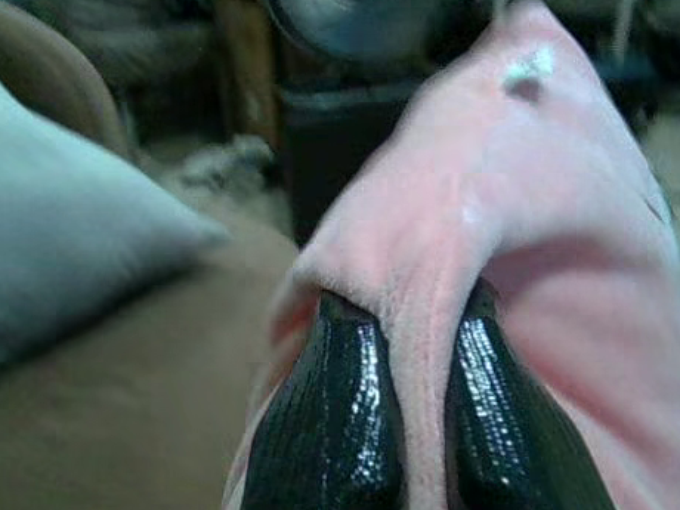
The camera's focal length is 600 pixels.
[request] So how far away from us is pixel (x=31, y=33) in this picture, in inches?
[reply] Around 28.6 inches.
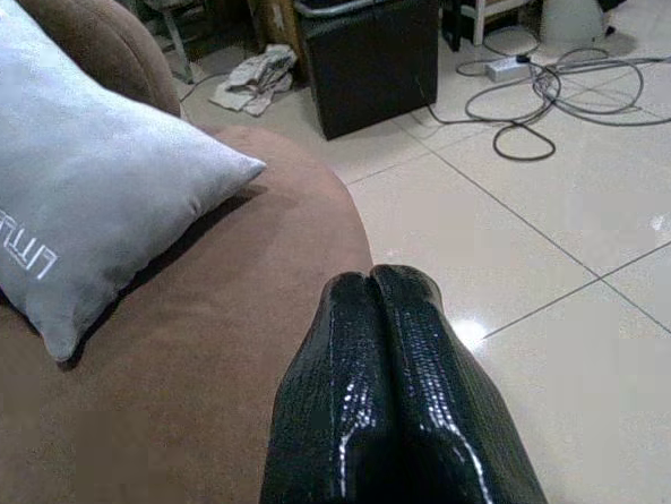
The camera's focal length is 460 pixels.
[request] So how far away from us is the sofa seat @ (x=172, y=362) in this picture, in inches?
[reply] Around 15.1 inches.
